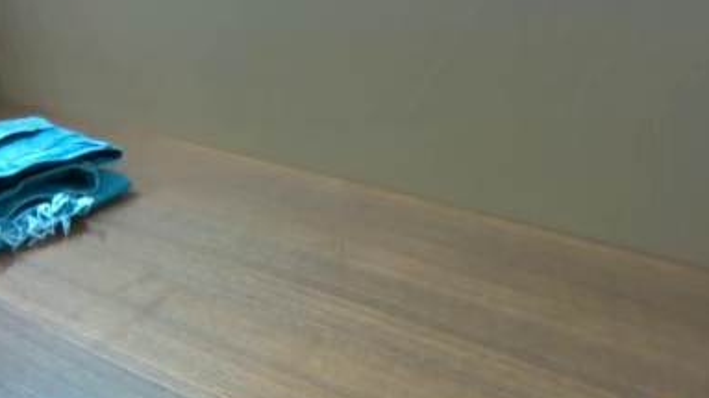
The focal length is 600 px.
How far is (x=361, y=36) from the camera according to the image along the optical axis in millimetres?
649

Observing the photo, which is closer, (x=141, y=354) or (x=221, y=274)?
(x=141, y=354)

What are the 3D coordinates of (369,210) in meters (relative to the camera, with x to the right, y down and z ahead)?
(0.016, 0.012, 0.648)

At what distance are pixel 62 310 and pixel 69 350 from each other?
54 millimetres

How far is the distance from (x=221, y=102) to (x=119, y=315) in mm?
392

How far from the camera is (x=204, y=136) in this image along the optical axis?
0.809 metres

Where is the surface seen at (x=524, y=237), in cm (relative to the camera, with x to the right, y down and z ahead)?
(17.2, 3.9, 60.4)

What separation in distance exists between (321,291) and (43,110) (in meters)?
0.676

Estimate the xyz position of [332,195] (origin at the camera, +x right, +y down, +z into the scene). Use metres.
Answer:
(-0.025, -0.004, 0.680)

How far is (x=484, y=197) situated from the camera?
0.645 meters

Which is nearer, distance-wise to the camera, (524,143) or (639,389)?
(639,389)

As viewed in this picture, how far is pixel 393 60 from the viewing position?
0.642 m

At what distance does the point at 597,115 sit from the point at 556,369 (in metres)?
0.261

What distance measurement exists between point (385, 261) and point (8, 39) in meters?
0.753

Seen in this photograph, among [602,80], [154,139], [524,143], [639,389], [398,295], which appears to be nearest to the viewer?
[639,389]

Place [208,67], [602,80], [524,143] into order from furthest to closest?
1. [208,67]
2. [524,143]
3. [602,80]

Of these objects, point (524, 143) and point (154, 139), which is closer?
point (524, 143)

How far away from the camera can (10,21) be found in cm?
92.0

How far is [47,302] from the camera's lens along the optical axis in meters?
0.454

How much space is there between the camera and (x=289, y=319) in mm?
453

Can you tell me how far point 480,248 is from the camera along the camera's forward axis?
57.8 centimetres

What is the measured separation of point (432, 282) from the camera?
0.514m

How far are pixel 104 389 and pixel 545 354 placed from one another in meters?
0.299
